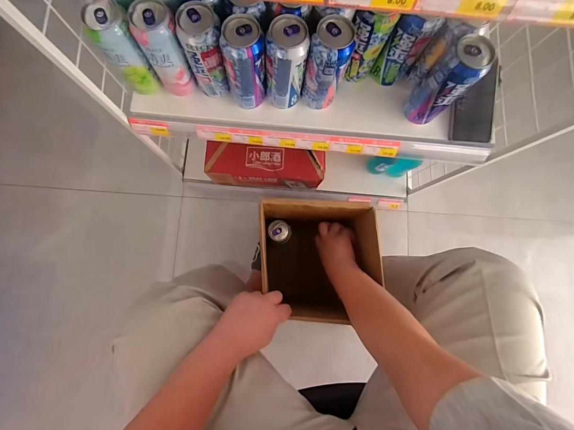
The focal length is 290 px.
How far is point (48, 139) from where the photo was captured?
1.11 m

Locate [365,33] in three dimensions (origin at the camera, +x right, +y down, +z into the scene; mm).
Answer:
(119, -280, 440)

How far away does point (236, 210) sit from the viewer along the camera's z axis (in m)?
1.06

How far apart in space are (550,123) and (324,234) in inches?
17.56

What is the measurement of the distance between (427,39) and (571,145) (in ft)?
4.29

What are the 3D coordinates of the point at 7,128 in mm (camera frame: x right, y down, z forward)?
(-1047, -326, 1035)

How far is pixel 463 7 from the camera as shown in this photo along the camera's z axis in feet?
0.77

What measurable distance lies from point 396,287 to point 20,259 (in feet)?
4.26

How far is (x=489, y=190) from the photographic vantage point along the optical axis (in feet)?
4.29

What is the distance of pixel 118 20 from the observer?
387mm

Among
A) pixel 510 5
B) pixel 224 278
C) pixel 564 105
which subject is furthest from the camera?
pixel 224 278

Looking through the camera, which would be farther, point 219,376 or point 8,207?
point 8,207

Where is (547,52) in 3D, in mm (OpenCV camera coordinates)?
(424, -267, 484)

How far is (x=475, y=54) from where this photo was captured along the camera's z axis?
407 millimetres

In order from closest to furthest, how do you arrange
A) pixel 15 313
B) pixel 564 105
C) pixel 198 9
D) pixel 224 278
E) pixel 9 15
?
pixel 9 15 < pixel 198 9 < pixel 564 105 < pixel 224 278 < pixel 15 313

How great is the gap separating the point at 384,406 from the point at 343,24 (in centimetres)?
59.8

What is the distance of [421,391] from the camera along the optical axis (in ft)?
1.17

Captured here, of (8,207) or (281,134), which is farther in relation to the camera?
(8,207)

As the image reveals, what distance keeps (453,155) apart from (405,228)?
469 millimetres

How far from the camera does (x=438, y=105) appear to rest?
48.7cm

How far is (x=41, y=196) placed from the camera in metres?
1.12

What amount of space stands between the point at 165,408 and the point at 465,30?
2.110ft

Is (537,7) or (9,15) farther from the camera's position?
(9,15)
